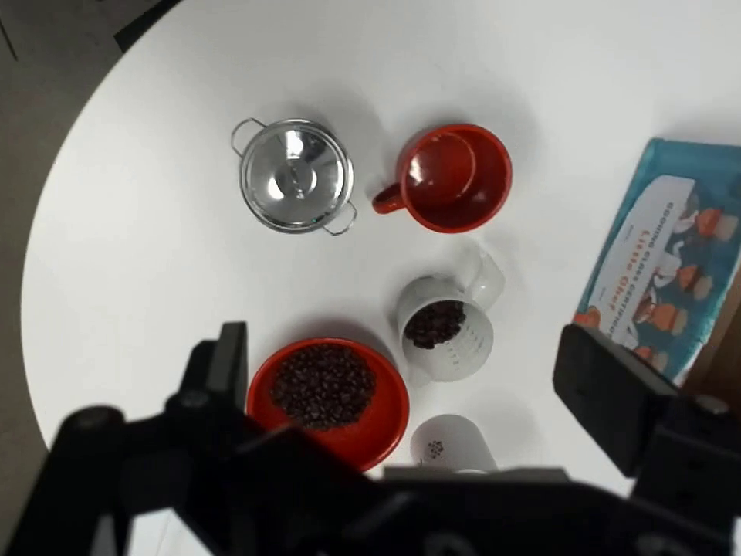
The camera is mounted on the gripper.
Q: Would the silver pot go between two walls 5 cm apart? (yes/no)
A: no
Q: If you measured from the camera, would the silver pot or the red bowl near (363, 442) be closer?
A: I'd say the silver pot.
